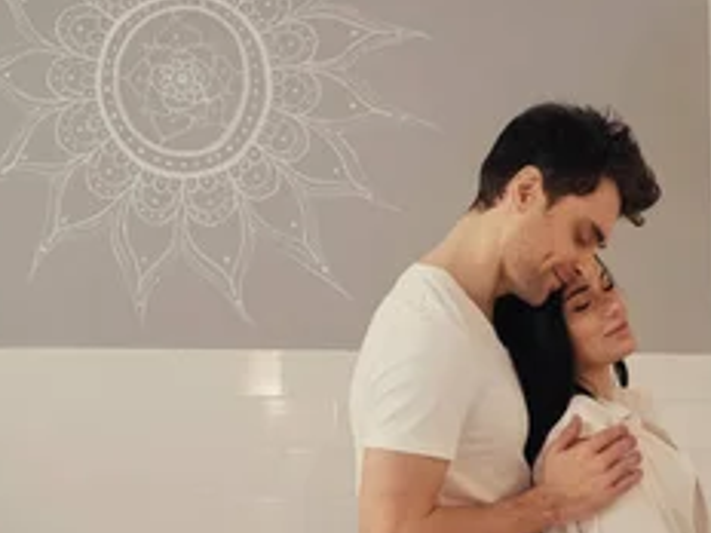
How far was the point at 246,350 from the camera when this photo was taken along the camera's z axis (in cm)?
476

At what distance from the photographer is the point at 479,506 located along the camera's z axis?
2725mm

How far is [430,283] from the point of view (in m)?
2.77

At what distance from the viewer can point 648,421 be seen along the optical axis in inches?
112

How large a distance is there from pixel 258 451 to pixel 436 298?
203 centimetres

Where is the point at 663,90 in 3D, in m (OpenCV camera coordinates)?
(0.64, -0.37, 4.87)

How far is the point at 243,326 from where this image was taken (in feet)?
15.7

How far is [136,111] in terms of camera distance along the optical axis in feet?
15.9

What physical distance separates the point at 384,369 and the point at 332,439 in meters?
2.04

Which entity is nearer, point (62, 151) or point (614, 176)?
point (614, 176)

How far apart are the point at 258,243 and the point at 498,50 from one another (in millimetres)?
645

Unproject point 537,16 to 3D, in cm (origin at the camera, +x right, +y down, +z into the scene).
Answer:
(38, -52, 489)

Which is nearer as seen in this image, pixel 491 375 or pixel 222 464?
pixel 491 375

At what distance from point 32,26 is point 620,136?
7.39ft

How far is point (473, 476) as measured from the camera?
2.78m

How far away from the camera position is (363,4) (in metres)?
4.89

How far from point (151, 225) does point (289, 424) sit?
50 centimetres

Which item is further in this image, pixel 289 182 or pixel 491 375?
pixel 289 182

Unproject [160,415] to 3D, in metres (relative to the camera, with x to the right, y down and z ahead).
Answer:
(-0.40, 0.30, 4.73)

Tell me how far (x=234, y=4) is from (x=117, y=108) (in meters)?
0.33

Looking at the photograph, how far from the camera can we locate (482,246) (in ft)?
9.29
